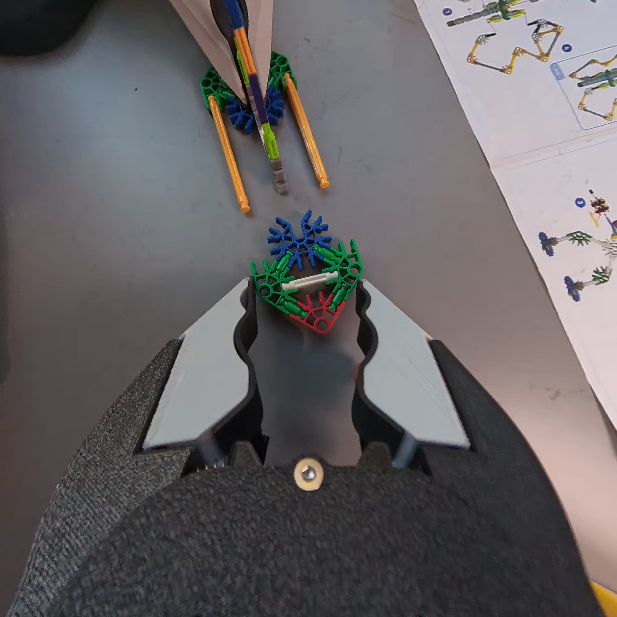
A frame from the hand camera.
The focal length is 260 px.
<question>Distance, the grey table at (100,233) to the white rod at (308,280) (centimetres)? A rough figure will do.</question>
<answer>14</answer>
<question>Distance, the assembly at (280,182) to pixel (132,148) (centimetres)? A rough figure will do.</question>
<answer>11</answer>
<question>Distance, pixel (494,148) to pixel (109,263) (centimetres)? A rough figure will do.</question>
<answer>26</answer>
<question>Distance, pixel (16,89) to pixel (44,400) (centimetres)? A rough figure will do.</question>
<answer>22</answer>
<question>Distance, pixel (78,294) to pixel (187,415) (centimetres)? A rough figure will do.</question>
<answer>15</answer>
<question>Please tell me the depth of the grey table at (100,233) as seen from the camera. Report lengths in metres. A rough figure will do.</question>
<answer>0.17</answer>
